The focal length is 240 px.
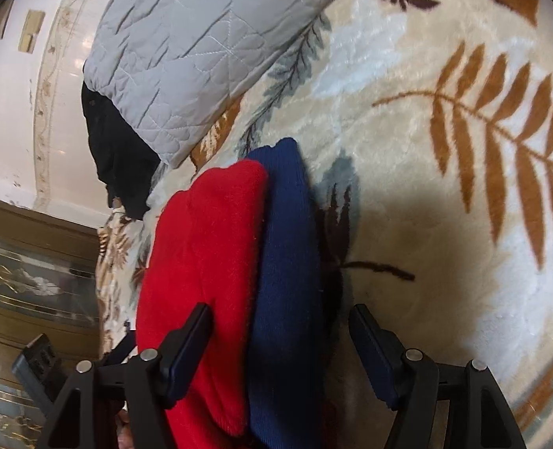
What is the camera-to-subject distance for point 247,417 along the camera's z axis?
0.090 metres

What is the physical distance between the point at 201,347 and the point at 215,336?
0.043 feet

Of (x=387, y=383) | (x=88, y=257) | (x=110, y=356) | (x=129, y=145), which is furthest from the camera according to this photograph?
(x=88, y=257)

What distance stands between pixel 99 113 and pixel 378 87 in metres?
0.722

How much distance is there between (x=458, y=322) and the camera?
7.5 cm

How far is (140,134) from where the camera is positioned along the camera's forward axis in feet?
0.997

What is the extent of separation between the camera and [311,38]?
194 millimetres

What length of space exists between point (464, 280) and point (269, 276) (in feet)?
0.298

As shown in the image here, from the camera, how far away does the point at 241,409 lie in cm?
9.0

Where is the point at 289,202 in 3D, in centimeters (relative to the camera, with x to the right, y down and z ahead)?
(0.7, -1.2, 13.0)

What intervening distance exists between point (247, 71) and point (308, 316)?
0.263 m

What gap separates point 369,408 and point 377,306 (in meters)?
0.055

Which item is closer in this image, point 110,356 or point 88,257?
point 110,356

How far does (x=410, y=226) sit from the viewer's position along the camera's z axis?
4.12 inches

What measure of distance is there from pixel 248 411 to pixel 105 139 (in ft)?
2.058

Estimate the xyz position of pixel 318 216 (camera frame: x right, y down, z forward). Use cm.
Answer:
(2.6, -0.5, 15.0)

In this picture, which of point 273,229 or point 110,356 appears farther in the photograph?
point 110,356

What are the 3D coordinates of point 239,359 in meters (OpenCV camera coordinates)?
(-0.017, 0.062, 0.098)

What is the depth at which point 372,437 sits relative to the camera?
0.079 metres

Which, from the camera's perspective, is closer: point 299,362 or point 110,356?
point 299,362

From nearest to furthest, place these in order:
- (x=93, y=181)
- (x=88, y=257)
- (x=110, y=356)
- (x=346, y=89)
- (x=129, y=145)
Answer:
1. (x=346, y=89)
2. (x=110, y=356)
3. (x=129, y=145)
4. (x=93, y=181)
5. (x=88, y=257)

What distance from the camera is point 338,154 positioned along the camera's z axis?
0.147 meters

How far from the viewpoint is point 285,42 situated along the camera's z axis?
8.37 inches
